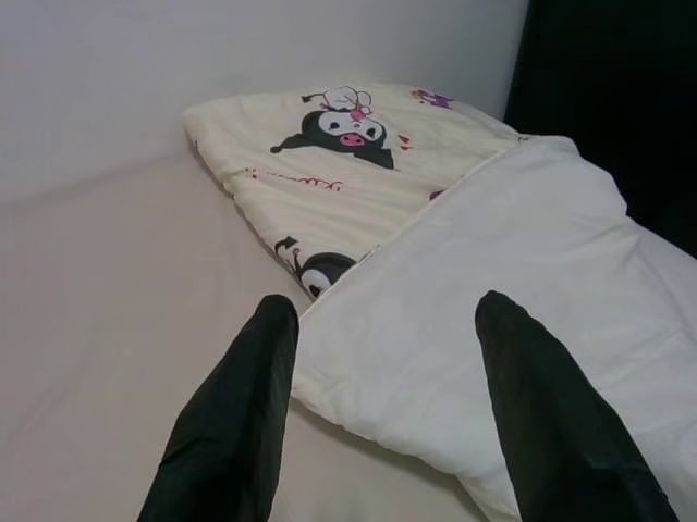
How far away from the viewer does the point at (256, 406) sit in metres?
The depth is 0.068 metres.
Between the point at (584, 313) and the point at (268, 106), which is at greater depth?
That would be the point at (268, 106).
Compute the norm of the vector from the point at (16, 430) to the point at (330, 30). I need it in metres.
Best guess: 0.810 metres.
